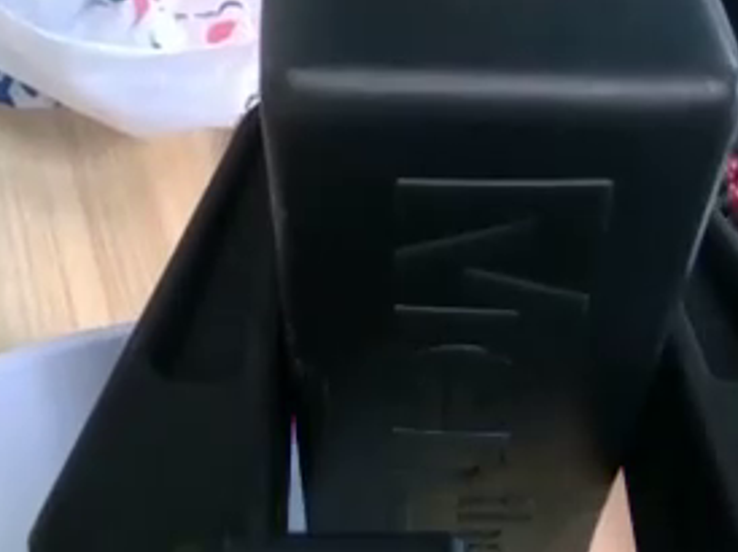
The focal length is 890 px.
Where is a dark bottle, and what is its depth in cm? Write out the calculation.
Position in the image: (505, 100)
Opposite edges: (265, 131), (733, 131)
Span in the image = 733 - 265 = 468 px
Real span ≈ 3.2 cm
Depth = focal length × real span / span in the image = 890 × 3.2 / 468 = 6.1 cm
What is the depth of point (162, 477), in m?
0.071
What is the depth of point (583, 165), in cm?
6.2
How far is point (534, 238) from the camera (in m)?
0.066
